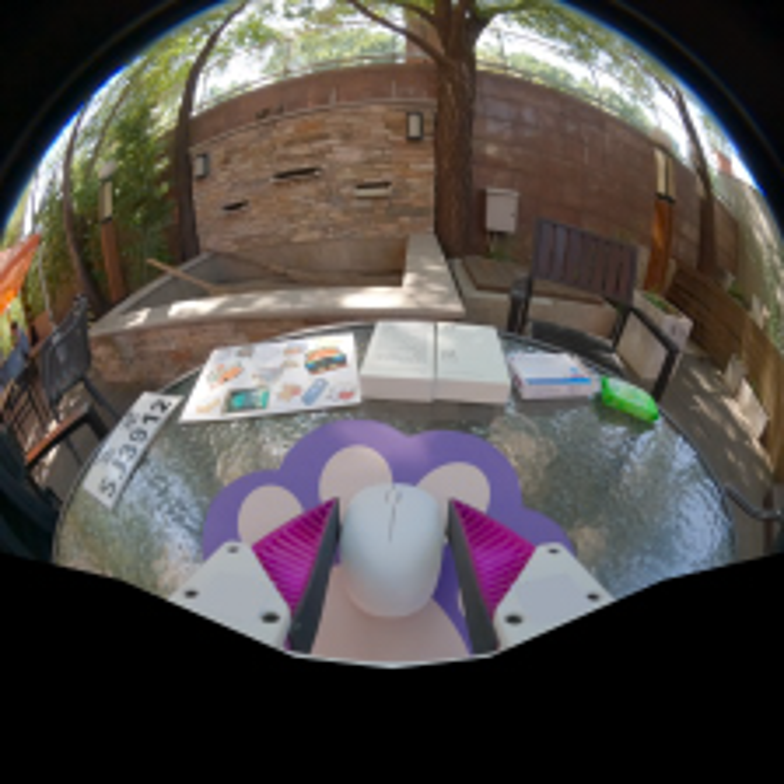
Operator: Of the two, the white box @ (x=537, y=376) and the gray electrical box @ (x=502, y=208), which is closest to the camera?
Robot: Should be the white box.
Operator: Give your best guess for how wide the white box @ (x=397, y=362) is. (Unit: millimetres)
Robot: 72 mm, roughly.
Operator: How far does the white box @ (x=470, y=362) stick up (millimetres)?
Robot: I'd say 29 mm.
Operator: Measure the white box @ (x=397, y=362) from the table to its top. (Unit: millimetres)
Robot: It stands 29 mm high.
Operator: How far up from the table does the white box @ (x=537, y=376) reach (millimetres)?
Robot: It's 20 mm tall.
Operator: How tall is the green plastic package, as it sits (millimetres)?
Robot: It's 22 mm tall.
